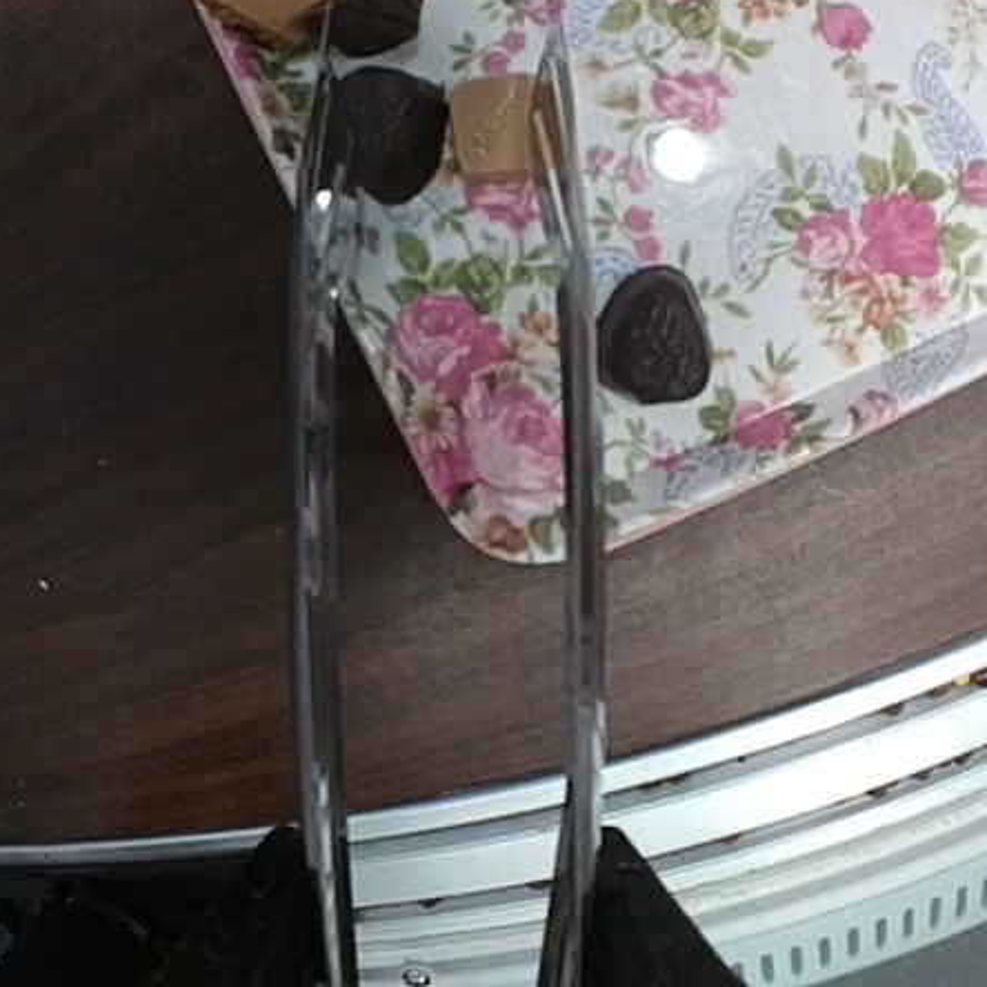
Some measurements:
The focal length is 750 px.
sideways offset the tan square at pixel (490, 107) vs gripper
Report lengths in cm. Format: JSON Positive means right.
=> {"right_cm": 1.0}
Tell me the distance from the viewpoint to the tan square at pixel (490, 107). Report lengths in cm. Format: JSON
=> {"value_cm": 16.2}
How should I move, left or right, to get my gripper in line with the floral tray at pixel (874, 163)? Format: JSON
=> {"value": "right"}
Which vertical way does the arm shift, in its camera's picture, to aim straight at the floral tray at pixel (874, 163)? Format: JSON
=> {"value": "up"}
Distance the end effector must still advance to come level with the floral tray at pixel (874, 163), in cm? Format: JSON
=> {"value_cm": 11.4}
